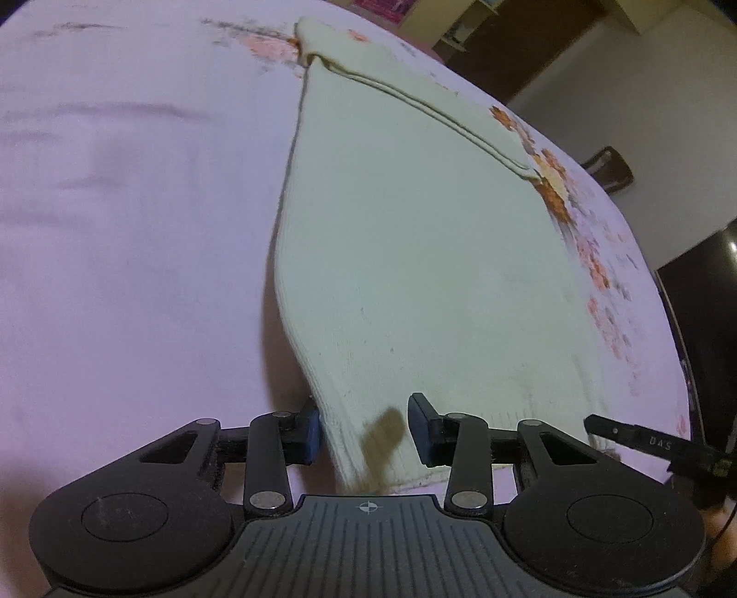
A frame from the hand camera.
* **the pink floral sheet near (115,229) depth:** 13.2 cm
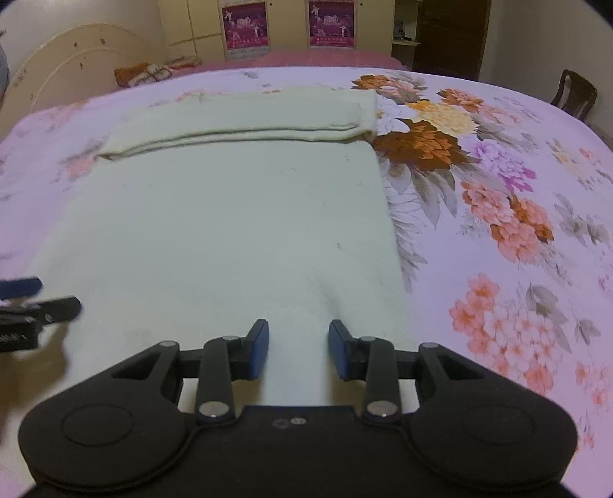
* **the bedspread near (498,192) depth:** 23.9 cm
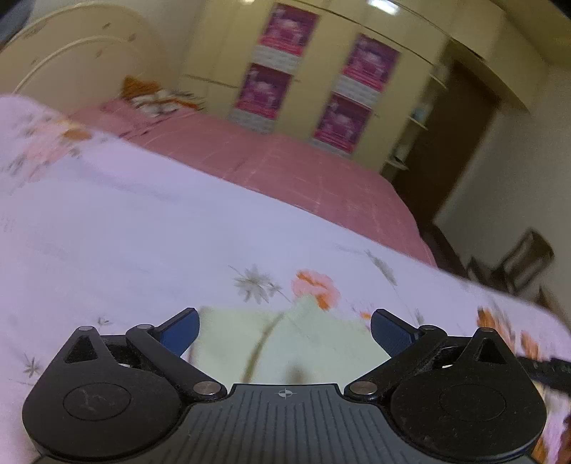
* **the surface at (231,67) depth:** 189.5 cm
